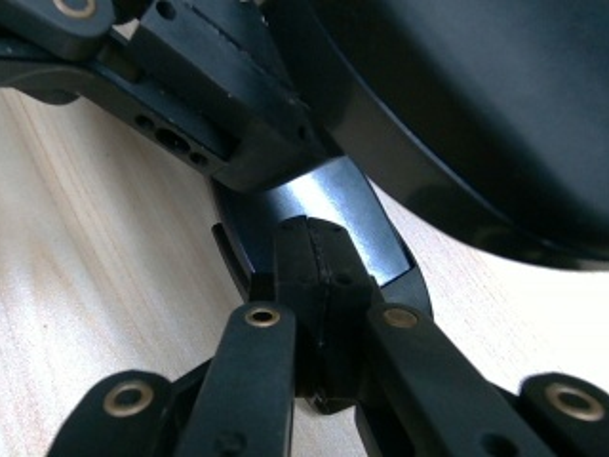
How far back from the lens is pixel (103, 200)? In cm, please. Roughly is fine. ~13 cm.
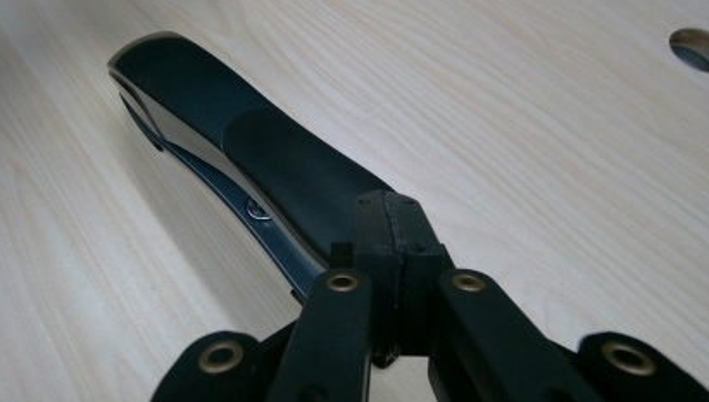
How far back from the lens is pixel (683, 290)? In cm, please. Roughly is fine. ~22 cm.
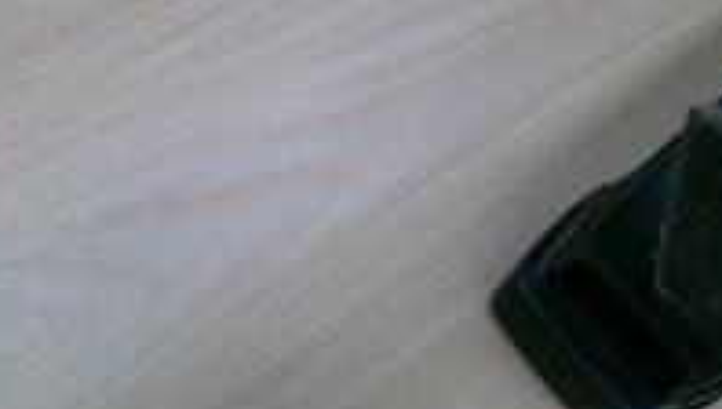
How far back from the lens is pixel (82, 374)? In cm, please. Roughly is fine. ~18 cm.
